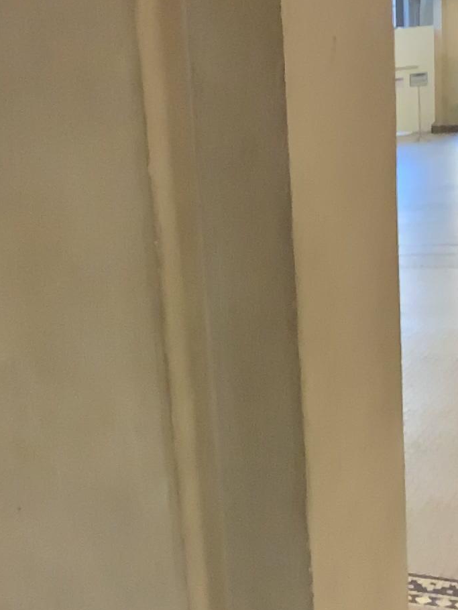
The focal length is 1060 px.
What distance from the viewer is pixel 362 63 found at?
88.0 inches

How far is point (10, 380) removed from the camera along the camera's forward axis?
200cm

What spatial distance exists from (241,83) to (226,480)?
0.73m

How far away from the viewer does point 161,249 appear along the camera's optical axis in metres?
1.86

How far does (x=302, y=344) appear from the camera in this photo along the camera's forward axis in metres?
1.97

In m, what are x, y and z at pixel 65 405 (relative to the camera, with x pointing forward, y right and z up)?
(1.96, -0.30, -0.19)

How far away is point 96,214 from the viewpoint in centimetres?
185

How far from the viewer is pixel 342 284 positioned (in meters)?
2.15

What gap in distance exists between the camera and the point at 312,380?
201 cm

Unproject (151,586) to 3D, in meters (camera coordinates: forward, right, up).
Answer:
(1.97, -0.15, -0.53)

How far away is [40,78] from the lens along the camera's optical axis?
6.02 feet

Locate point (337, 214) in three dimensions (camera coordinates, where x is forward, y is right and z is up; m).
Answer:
(2.12, 0.21, 0.18)

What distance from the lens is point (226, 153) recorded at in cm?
192
